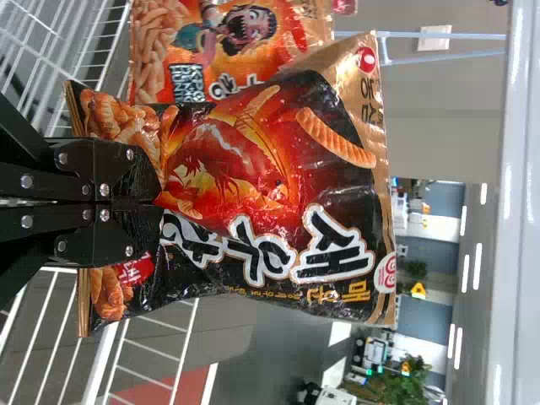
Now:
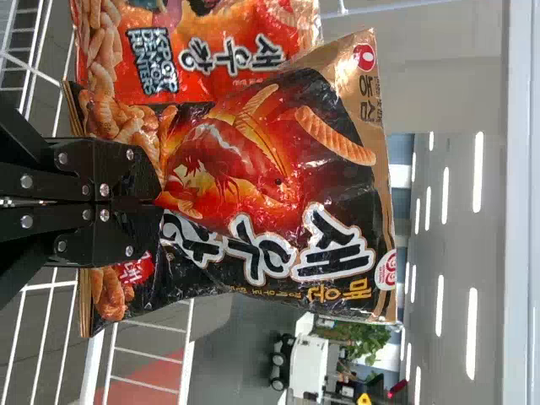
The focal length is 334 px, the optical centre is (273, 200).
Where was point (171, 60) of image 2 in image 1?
[203, 90]
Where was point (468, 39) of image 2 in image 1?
hidden
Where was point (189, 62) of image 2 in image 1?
[218, 93]
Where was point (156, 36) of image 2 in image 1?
[192, 70]
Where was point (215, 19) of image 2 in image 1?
[242, 59]
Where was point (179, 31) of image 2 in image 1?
[211, 67]
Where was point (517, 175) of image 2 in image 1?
[509, 209]
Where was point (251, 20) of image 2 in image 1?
[273, 60]
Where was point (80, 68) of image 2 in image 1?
[131, 94]
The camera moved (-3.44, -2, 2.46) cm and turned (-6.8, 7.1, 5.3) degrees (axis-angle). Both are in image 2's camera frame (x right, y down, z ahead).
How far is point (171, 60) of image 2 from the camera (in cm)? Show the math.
Match in image 1: (203, 90)
Lens distortion: small
Without the rotation = (203, 90) rotated by (6.8, -7.1, -5.3) degrees = (141, 49)
Shift in x = 141 - 171 = -30 px
Pixels from centre = 141 - 273 = -132 px
Depth = (focal length * move right - pixels from centre * move ahead) / shift = (334 * (-3.44) - (-132) * 2.46) / (-30) = (-1148.96 - (-324.72)) / (-30) = -824.24 / (-30) = 27.5 cm
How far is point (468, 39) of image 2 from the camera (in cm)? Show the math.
Match in image 1: hidden, so can't triangulate
Depth: about 120.9 cm
